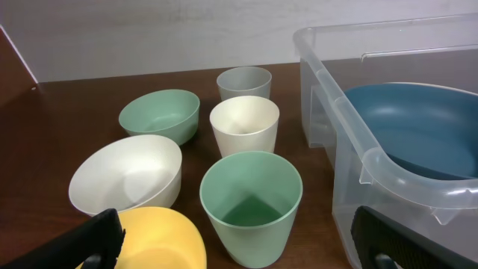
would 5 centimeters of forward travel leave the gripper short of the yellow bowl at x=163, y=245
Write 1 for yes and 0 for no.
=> 1
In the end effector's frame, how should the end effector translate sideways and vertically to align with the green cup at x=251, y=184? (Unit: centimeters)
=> Right by 1 centimeter; down by 7 centimeters
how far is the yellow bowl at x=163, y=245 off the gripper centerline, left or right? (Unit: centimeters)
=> Left by 7 centimeters
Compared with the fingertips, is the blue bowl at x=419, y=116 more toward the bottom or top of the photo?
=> Top
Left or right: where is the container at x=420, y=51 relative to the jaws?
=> Right
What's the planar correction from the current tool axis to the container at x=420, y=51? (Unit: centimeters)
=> Right by 24 centimeters; up by 3 centimeters
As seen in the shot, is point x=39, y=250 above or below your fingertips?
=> Below
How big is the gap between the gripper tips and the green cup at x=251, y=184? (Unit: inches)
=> Around 5 inches
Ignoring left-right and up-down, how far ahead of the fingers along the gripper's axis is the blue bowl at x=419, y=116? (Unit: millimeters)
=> Around 235 millimeters
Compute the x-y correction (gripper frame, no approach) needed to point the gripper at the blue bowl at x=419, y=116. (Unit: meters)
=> Right by 0.24 meters; down by 0.05 meters
